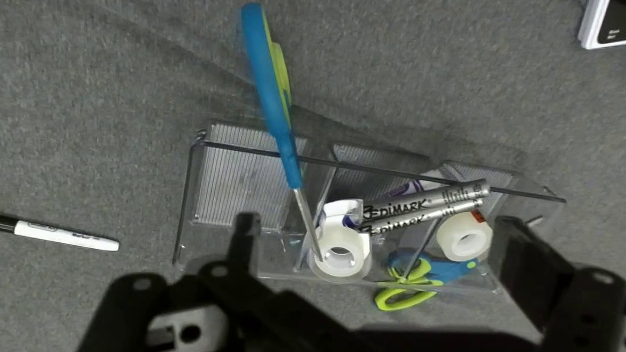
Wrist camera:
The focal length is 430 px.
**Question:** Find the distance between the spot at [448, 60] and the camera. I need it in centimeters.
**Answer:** 35.4

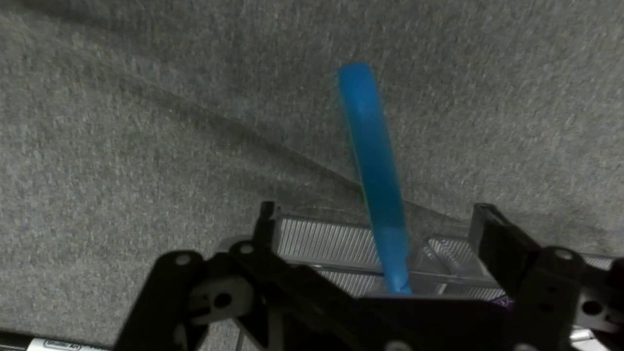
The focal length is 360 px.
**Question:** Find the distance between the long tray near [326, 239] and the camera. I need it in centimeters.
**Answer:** 23.4

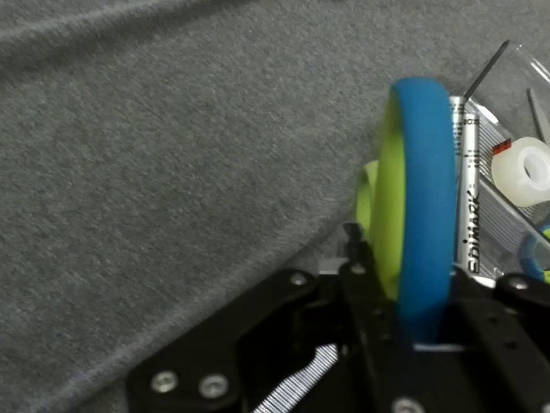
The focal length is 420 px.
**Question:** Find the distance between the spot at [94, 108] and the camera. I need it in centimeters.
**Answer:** 25.2

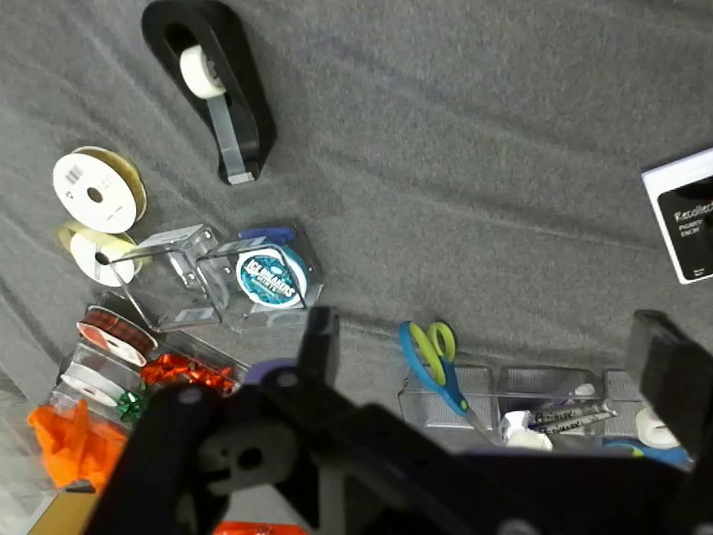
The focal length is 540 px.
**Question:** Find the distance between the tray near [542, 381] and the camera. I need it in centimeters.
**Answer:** 63.8

